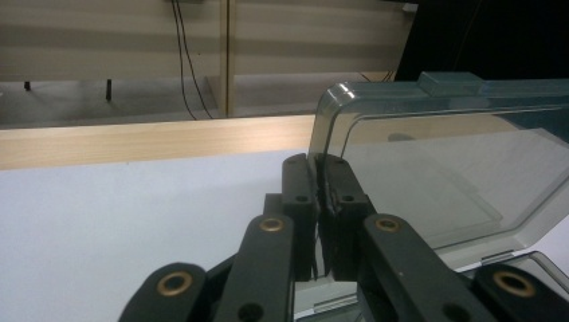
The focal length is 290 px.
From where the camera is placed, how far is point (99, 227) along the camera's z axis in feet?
0.749

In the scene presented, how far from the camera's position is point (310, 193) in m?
0.085

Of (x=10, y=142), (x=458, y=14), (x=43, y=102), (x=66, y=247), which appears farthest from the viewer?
(x=43, y=102)

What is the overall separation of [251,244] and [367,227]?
0.028 metres

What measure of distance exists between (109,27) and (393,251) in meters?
1.377

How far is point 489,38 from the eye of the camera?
112.6 cm

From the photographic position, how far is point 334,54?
1.554 m

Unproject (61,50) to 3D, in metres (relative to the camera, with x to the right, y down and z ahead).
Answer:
(-0.862, -0.427, 1.113)

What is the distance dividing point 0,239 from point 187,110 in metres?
1.416

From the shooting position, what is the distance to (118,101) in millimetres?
1539

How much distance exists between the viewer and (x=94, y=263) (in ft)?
0.676

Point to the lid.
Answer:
(431, 167)

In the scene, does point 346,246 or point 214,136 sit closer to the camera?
point 346,246

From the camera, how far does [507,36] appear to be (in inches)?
42.50

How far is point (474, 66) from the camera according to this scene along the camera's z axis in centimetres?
118.6

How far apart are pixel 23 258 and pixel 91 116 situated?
1465mm

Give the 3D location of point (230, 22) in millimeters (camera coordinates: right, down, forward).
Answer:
(-239, -608, 1268)

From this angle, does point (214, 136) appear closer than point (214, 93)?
Yes
